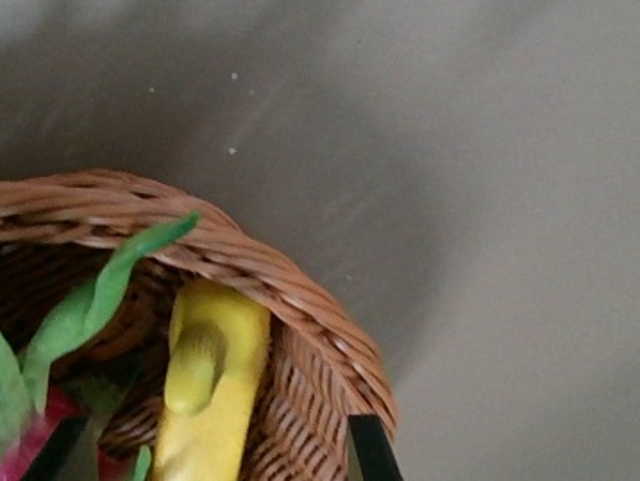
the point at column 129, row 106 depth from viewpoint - 23.5 centimeters
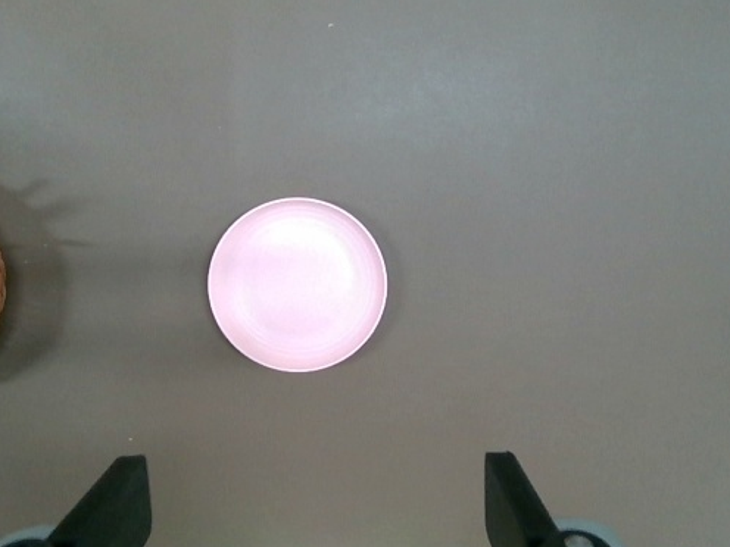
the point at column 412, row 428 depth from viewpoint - 69.4 centimeters
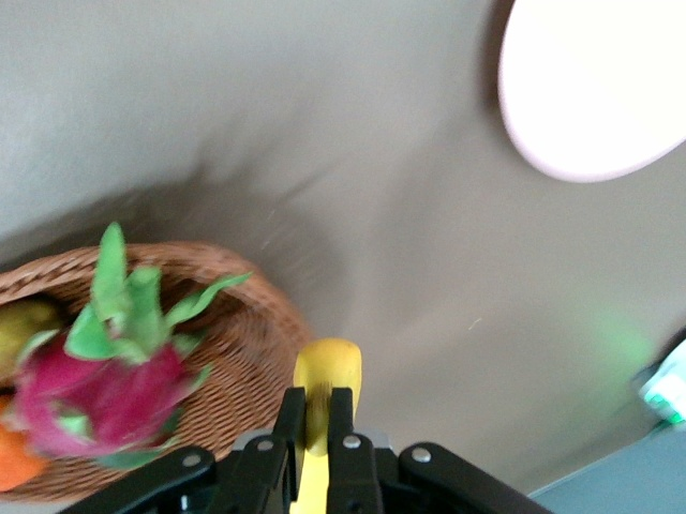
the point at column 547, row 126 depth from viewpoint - 31.5 centimeters
